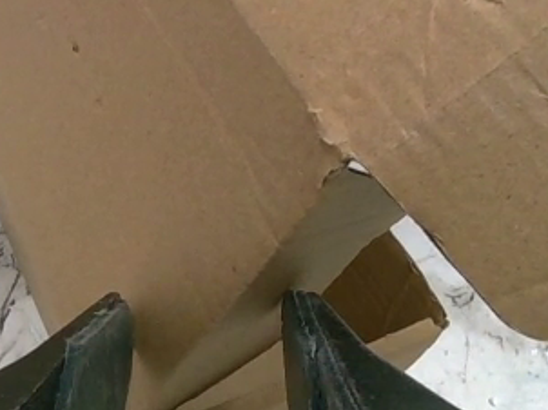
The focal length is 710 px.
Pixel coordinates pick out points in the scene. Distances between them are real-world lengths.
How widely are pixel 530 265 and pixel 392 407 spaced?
0.109 ft

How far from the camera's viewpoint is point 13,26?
0.19m

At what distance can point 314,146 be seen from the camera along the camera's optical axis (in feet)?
0.38

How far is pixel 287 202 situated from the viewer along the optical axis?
11.9 centimetres

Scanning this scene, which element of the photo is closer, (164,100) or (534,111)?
(534,111)

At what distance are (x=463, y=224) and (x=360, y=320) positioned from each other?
0.13m

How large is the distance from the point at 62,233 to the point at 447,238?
0.10 meters

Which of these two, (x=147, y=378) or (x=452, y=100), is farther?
(x=147, y=378)

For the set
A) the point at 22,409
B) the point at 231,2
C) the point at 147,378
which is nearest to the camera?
the point at 22,409

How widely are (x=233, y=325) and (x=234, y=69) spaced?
4.9 centimetres

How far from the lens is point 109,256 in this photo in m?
0.16

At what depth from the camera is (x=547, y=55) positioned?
103 mm

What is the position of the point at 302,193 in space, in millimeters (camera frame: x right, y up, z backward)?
(4, 2, -117)

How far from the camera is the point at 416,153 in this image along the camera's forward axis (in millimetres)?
107

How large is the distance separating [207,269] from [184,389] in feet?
0.11

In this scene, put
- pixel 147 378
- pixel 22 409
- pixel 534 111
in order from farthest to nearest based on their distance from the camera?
pixel 147 378, pixel 534 111, pixel 22 409

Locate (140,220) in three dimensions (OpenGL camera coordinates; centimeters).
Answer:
(-2.8, -0.3, -15.0)

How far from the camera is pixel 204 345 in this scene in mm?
140

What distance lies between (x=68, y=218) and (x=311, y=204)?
80 mm

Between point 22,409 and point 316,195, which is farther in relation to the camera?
point 316,195

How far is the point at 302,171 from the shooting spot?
117mm

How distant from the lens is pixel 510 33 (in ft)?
0.34

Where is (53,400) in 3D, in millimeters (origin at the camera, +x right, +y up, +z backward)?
(-28, -25, -88)
